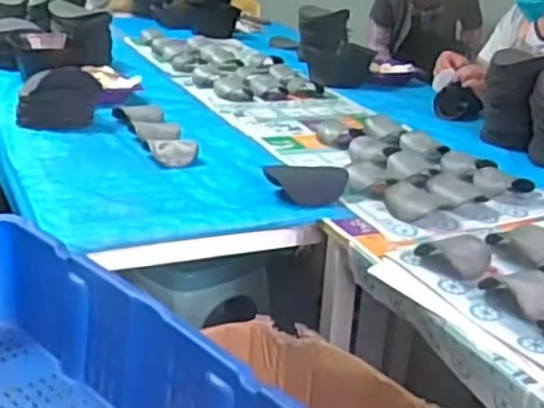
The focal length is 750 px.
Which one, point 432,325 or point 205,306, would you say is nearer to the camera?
point 432,325

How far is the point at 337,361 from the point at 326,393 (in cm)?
6.1

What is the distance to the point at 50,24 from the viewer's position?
2129mm

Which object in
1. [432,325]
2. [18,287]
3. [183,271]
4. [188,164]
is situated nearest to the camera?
[432,325]

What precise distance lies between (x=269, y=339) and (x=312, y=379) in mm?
93

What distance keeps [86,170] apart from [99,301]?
1.557ft

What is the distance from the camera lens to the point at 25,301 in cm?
109.7

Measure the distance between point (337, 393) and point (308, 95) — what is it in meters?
1.10

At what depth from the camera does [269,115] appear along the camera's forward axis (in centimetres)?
181.1

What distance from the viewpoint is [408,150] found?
5.065 ft

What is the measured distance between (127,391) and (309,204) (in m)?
0.48

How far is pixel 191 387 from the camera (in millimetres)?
841

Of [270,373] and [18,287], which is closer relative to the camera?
[18,287]

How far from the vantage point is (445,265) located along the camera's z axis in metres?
1.05

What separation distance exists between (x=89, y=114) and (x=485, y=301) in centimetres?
100.8

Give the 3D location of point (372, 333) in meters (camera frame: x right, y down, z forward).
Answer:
(0.195, 0.250, 1.452)

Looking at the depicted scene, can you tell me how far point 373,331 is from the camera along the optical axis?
1453 millimetres

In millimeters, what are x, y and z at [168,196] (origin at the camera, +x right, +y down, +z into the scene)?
(-173, -14, 1279)

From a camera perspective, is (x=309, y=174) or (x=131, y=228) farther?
(x=309, y=174)

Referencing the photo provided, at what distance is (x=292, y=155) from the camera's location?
1.57 metres

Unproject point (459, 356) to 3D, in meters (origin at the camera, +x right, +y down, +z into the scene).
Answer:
(0.235, 0.190, 0.933)

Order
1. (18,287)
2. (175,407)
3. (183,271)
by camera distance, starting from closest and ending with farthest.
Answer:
(175,407) < (18,287) < (183,271)

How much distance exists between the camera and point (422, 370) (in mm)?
1407
